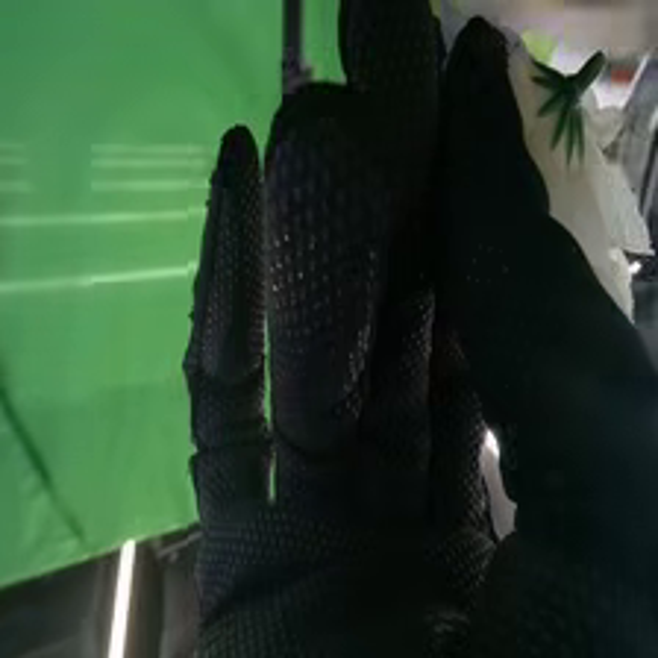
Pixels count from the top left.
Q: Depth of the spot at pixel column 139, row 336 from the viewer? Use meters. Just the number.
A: 1.18
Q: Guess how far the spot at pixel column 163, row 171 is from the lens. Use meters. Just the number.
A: 1.07
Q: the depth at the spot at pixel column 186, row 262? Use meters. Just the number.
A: 1.18
